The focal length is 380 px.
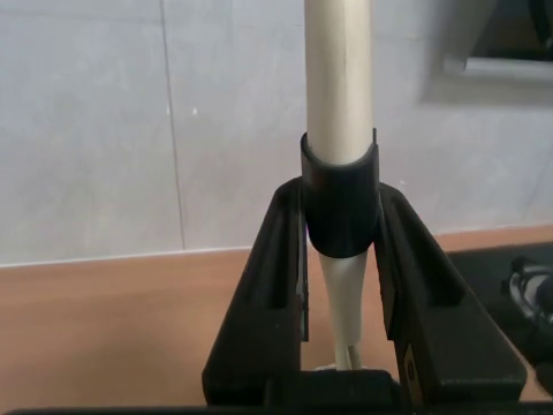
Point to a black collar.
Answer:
(341,205)

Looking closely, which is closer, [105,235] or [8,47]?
[8,47]

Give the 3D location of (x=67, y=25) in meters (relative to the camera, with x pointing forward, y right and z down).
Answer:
(0.519, -0.274, -0.240)

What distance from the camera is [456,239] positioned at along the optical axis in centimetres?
76.8

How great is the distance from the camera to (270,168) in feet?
2.263

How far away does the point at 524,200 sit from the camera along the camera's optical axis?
29.92 inches

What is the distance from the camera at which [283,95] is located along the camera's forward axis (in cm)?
61.6

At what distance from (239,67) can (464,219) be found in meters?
0.565

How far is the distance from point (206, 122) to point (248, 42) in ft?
0.469

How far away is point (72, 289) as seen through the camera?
0.602 metres

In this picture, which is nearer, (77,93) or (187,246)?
(77,93)

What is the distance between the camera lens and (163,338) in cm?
53.9

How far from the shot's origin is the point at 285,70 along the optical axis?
593mm

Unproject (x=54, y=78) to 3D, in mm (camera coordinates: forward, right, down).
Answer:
(551, -308, -179)

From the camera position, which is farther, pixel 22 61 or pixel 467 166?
pixel 467 166

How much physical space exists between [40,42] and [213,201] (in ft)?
1.116

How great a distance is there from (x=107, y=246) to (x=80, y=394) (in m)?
0.304

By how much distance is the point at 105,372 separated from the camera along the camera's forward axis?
19.20 inches
